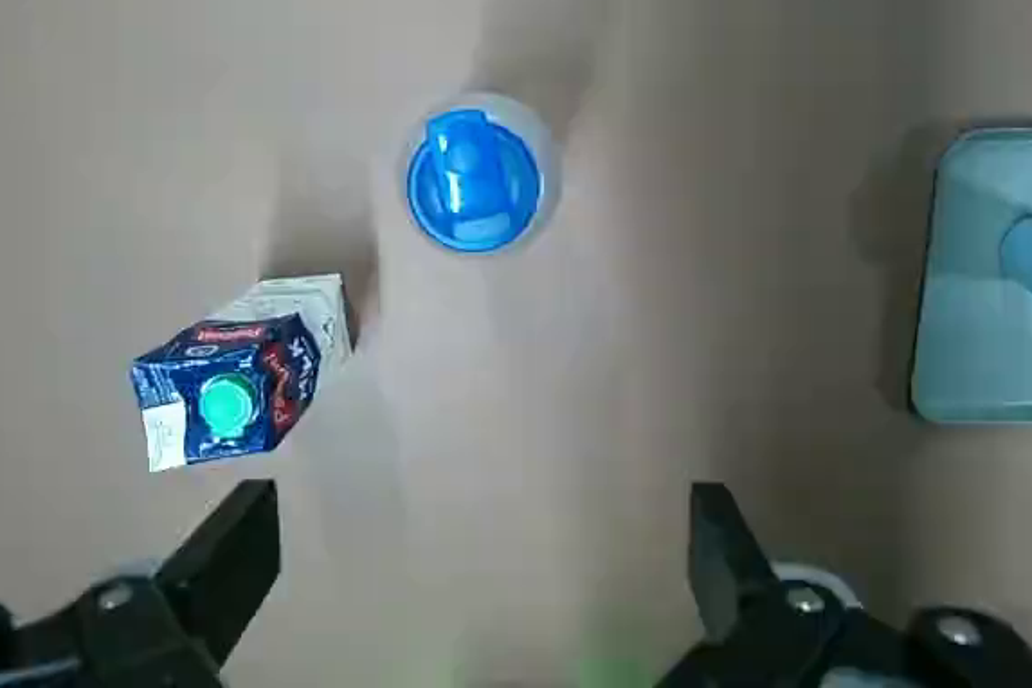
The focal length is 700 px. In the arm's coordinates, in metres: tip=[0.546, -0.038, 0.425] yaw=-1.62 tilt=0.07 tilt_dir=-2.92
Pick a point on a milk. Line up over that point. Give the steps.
Milk: pixel (235, 393)
Where the gripper would land: (514, 226)
Error right in the image ≈ -0.160 m
Error up in the image ≈ -0.068 m
Image right, in the arm's axes = (cos(yaw), sin(yaw)) = (cos(-1.62), sin(-1.62)) = (-0.049, -0.999)
Image up, in the arm's axes = (-sin(yaw), cos(yaw)) = (0.999, -0.049)
Move = error right × image right + error up × image up = -0.160 × (-0.049, -0.999) + (-0.068) × (0.999, -0.049) = (-0.060, 0.163) m
Goal = tip + move = (0.546, -0.038) + (-0.060, 0.163) = (0.486, 0.125) m
Distance to move = √((-0.060)² + 0.163²) = 0.174 m
Already lined up (within 0.02 m)? 0.174 ≥ 0.02, so no
